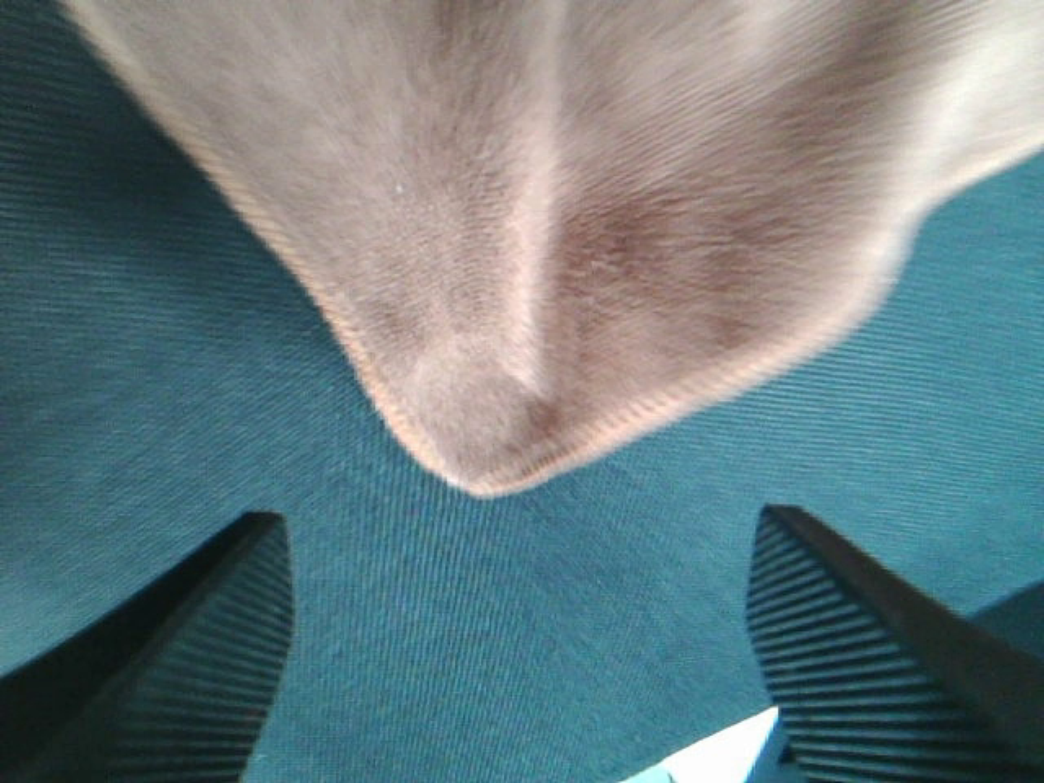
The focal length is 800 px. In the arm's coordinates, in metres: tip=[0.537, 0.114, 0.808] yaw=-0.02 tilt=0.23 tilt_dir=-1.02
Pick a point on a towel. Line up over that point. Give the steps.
Towel: at (566, 221)
Going straight down, the gripper lands at: (476, 330)
Offset right in the image ≈ 0.017 m
Offset up in the image ≈ 0.027 m
Image right, in the arm's axes = (cos(yaw), sin(yaw)) = (cos(-0.02), sin(-0.02)) = (1.000, -0.020)
Image up, in the arm's axes = (-sin(yaw), cos(yaw)) = (0.020, 1.000)
Move = offset right · image right + offset up · image up = 0.017 · (1.000, -0.020) + 0.027 · (0.020, 1.000) = (0.018, 0.027) m
Target = tip + move = (0.537, 0.114) + (0.018, 0.027) = (0.555, 0.141) m
Length of the move = √(0.018² + 0.027²) = 0.032 m
Lined up before the move (within 0.02 m)? 0.032 ≥ 0.02, so no
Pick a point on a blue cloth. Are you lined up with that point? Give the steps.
Blue cloth: at (548, 632)
Going straight down, the gripper lands at: (476, 330)
Offset right in the image ≈ 0.022 m
Offset up in the image ≈ -0.110 m
Image right, in the arm's axes = (cos(yaw), sin(yaw)) = (cos(-0.02), sin(-0.02)) = (1.000, -0.020)
Image up, in the arm's axes = (-sin(yaw), cos(yaw)) = (0.020, 1.000)
Move = offset right · image right + offset up · image up = 0.022 · (1.000, -0.020) + (-0.110) · (0.020, 1.000) = (0.020, -0.110) m
Target = tip + move = (0.537, 0.114) + (0.020, -0.110) = (0.557, 0.004) m
Length of the move = √(0.020² + (-0.110)²) = 0.112 m
Lined up (within 0.02 m)? 0.112 ≥ 0.02, so no
